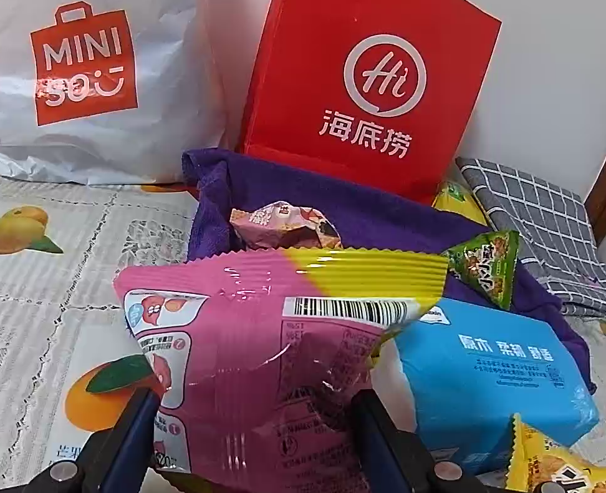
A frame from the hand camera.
Is the camera more than 24 centimetres away from the spot at pixel (541, 170)?
=> Yes.
At what distance from the camera does the spot at pixel (136, 249) appear? Measure in centimeters. Just the number.
=> 24.5
What's the distance to the spot at pixel (247, 165) from the camera position? Measure in centimeters. Just the number.
=> 35.6
Looking at this photo, what's the depth of the spot at pixel (230, 343)? Measure in centimeters. Just the number.
=> 9.4
How far from the camera would you say the spot at pixel (536, 102) is? Measure in centimeters. Just the number.
=> 49.7
What is the true 3D distance from the spot at pixel (541, 170) to the spot at pixel (92, 368)? Measure in centimeters. Just the number.
=> 68.8
Distance of the spot at pixel (92, 368) from the lens? Measure in centimeters. Just the number.
=> 15.6
Say how far the spot at pixel (247, 165) is from the spot at pixel (536, 102). Measure in centimeters. Just the number.
=> 47.5
